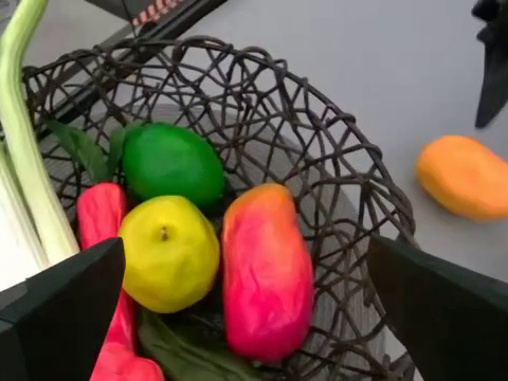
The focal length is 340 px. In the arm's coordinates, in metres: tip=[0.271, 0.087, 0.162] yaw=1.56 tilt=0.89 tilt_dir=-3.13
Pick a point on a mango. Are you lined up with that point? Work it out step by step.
Mango: pixel (268, 276)
Where the gripper would land if lowered vertically: (237, 320)
Error right in the picture ≈ 0.019 m
Error up in the picture ≈ 0.022 m
Picture right, in the arm's axes = (cos(yaw), sin(yaw)) = (cos(1.56), sin(1.56)) = (0.011, 1.000)
Picture up, in the arm's axes = (-sin(yaw), cos(yaw)) = (-1.000, 0.011)
Move = error right × picture right + error up × picture up = 0.019 × (0.011, 1.000) + 0.022 × (-1.000, 0.011) = (-0.022, 0.019) m
Goal = tip + move = (0.271, 0.087) + (-0.022, 0.019) = (0.249, 0.106) m
Distance to move = √((-0.022)² + 0.019²) = 0.029 m
Lined up (within 0.02 m)? 0.029 ≥ 0.02, so no
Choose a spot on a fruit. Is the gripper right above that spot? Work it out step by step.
Fruit: pixel (166, 233)
Where the gripper would land if lowered vertically: (237, 320)
Error right in the picture ≈ -0.043 m
Error up in the picture ≈ 0.049 m
Picture right, in the arm's axes = (cos(yaw), sin(yaw)) = (cos(1.56), sin(1.56)) = (0.011, 1.000)
Picture up, in the arm's axes = (-sin(yaw), cos(yaw)) = (-1.000, 0.011)
Move = error right × picture right + error up × picture up = -0.043 × (0.011, 1.000) + 0.049 × (-1.000, 0.011) = (-0.049, -0.042) m
Goal = tip + move = (0.271, 0.087) + (-0.049, -0.042) = (0.222, 0.045) m
Distance to move = √((-0.049)² + (-0.042)²) = 0.065 m
Lined up (within 0.02 m)? 0.065 ≥ 0.02, so no
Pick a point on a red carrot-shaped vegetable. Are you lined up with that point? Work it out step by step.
Red carrot-shaped vegetable: pixel (101, 202)
Where the gripper would land if lowered vertically: (237, 320)
Error right in the picture ≈ -0.096 m
Error up in the picture ≈ 0.084 m
Picture right, in the arm's axes = (cos(yaw), sin(yaw)) = (cos(1.56), sin(1.56)) = (0.011, 1.000)
Picture up, in the arm's axes = (-sin(yaw), cos(yaw)) = (-1.000, 0.011)
Move = error right × picture right + error up × picture up = -0.096 × (0.011, 1.000) + 0.084 × (-1.000, 0.011) = (-0.085, -0.095) m
Goal = tip + move = (0.271, 0.087) + (-0.085, -0.095) = (0.186, -0.008) m
Distance to move = √((-0.085)² + (-0.095)²) = 0.127 m
Lined up (within 0.02 m)? 0.127 ≥ 0.02, so no
